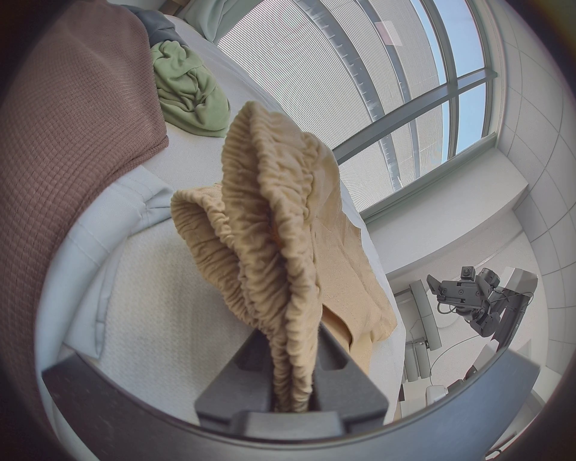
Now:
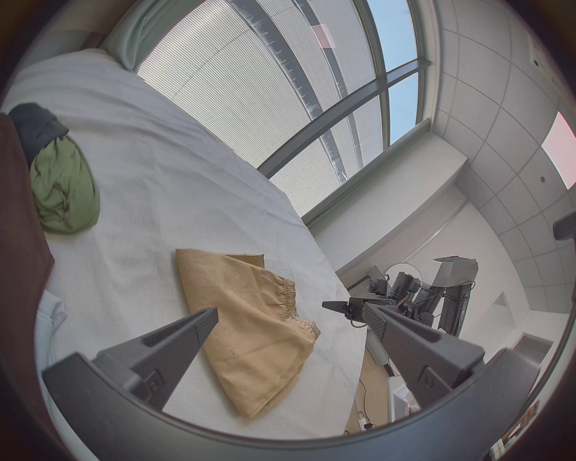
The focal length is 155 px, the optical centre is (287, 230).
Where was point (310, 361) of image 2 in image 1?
[383, 348]
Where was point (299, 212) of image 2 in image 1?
[350, 212]
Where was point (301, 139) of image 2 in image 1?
[364, 138]
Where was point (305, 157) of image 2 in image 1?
[365, 156]
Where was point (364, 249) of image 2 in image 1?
[411, 260]
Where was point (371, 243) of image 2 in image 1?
[419, 255]
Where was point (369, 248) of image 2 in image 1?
[416, 259]
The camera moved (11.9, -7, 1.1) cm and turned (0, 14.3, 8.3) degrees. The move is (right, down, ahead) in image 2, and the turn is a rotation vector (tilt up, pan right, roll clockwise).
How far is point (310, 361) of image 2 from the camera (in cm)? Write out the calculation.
Same point in image 1: (383, 348)
Lens distortion: too large to triangulate
Estimated depth: about 28.4 cm
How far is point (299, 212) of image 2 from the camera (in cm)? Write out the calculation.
Same point in image 1: (350, 212)
Lens distortion: small
Corrected for the turn = (350, 212) rotated by (0, -14.3, -8.3) degrees = (305, 207)
Disparity in x = 305 - 299 = 6 px, too small to triangulate
Estimated depth: about 211.2 cm
